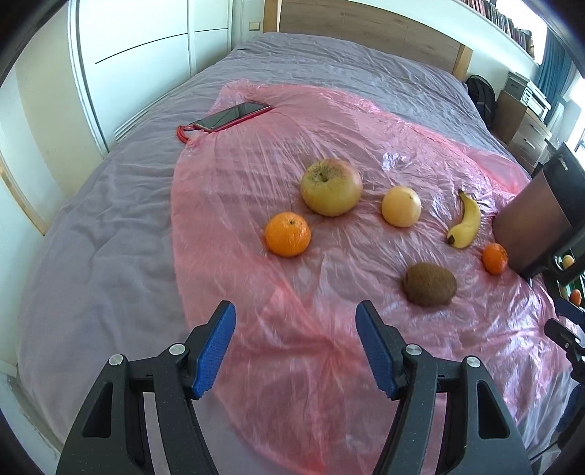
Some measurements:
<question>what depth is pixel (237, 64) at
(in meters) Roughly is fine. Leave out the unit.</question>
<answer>0.63</answer>
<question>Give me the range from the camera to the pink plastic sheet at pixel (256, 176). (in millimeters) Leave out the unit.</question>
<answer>269</answer>
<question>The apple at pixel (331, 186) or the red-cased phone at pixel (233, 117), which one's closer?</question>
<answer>apple</answer>
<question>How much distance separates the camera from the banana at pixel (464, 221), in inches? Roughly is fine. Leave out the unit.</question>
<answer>10</answer>
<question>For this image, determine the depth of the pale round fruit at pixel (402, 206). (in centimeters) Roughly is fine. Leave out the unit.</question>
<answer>24</answer>
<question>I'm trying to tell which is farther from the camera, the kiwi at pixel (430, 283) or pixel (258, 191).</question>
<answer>pixel (258, 191)</answer>
